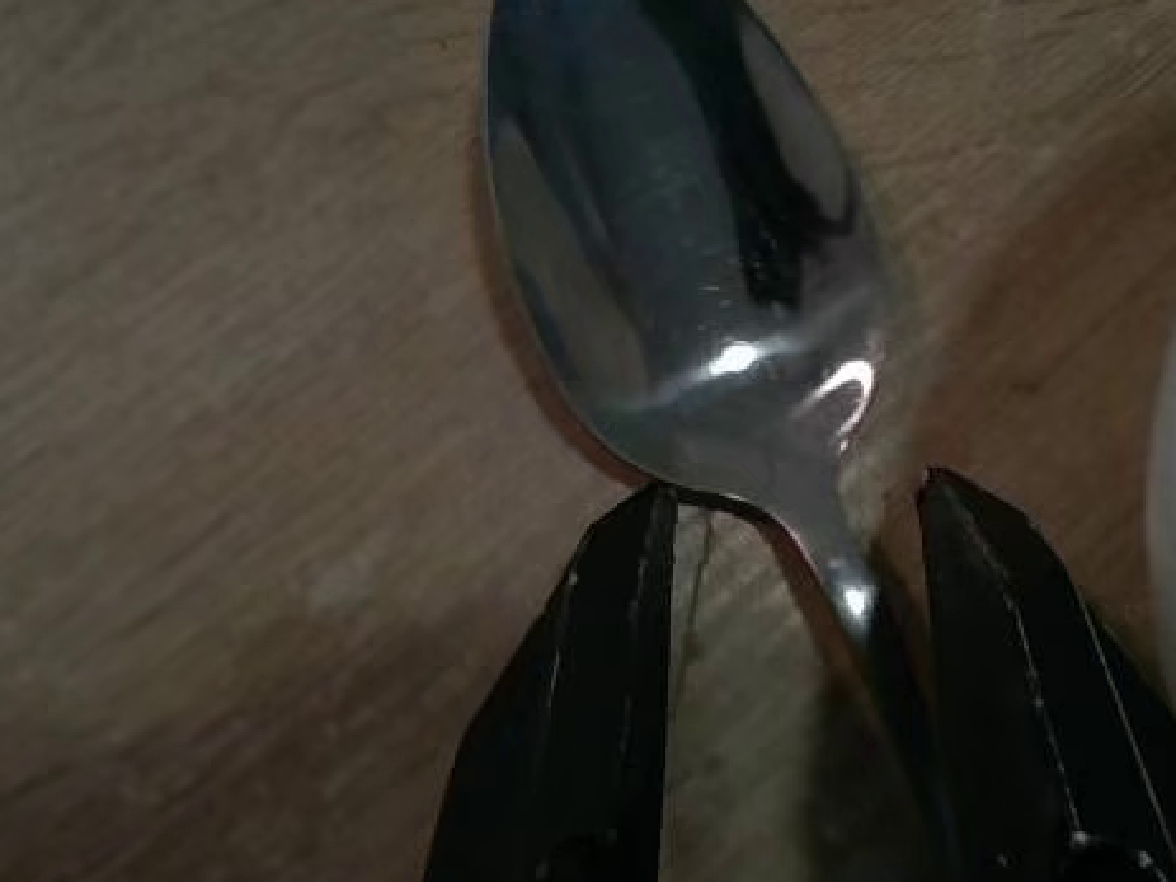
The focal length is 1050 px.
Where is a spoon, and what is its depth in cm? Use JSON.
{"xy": [694, 255], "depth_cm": 10.1}
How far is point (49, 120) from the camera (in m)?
0.10
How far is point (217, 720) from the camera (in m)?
0.09
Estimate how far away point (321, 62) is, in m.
0.11
